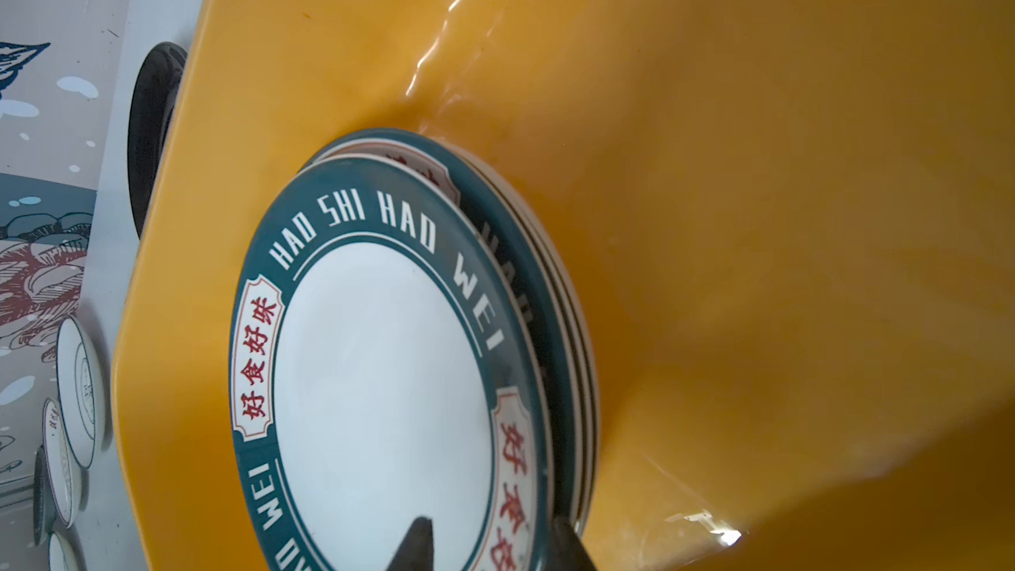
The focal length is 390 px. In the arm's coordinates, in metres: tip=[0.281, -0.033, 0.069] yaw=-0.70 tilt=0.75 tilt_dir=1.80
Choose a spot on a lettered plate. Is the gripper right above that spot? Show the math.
Lettered plate: at (392, 415)
Going straight down, the gripper lands at: (510, 514)
Error right in the picture ≈ -0.059 m
Error up in the picture ≈ 0.012 m
Picture right, in the arm's axes = (cos(yaw), sin(yaw)) = (cos(-0.70), sin(-0.70)) = (0.765, -0.644)
Picture up, in the arm's axes = (-sin(yaw), cos(yaw)) = (0.644, 0.765)
Move = error right × picture right + error up × picture up = -0.059 × (0.765, -0.644) + 0.012 × (0.644, 0.765) = (-0.037, 0.047) m
New position = tip + move = (0.281, -0.033) + (-0.037, 0.047) = (0.244, 0.014) m
Distance to move = √((-0.037)² + 0.047²) = 0.060 m
Lined up (within 0.02 m)? 0.060 ≥ 0.02, so no
